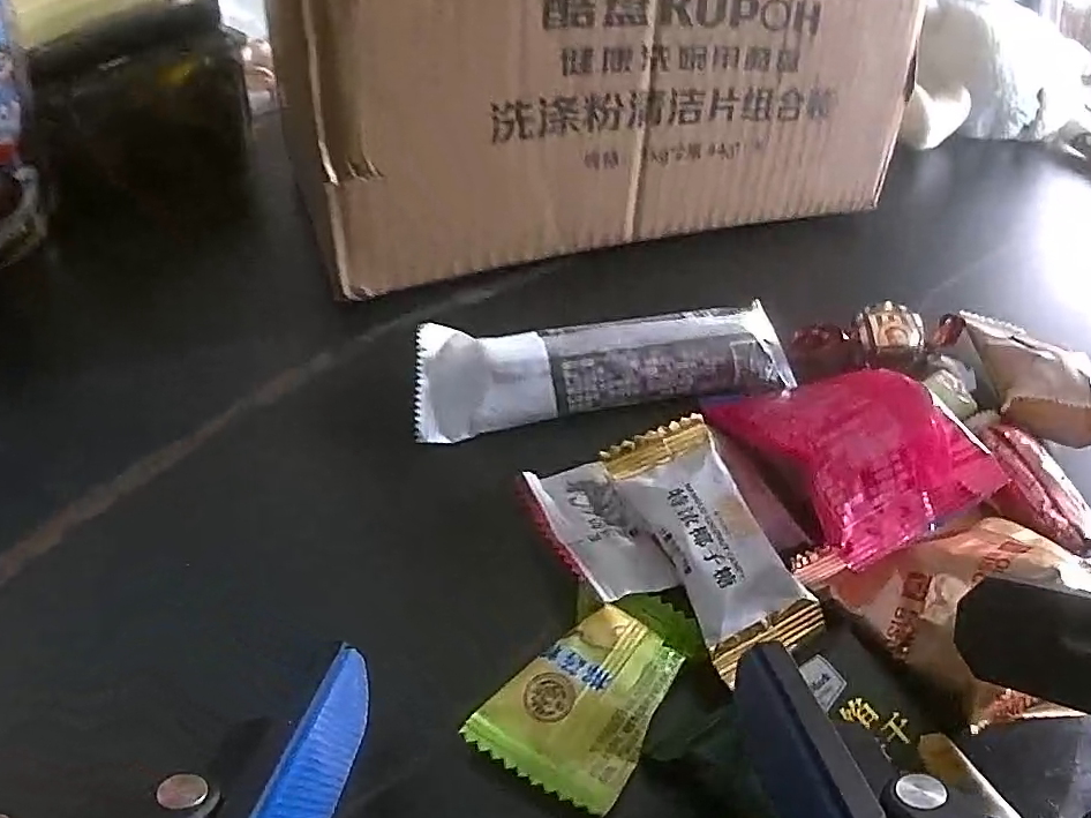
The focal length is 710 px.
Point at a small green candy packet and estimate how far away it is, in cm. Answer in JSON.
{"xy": [577, 710], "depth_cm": 12.7}
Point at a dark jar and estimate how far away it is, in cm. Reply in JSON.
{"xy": [144, 104], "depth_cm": 26.0}
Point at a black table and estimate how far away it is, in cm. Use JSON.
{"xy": [40, 519], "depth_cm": 16.1}
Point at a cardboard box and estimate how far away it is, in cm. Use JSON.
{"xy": [594, 58], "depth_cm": 18.0}
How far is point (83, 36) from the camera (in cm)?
24.9
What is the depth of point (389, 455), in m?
0.180
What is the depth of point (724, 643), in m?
0.135
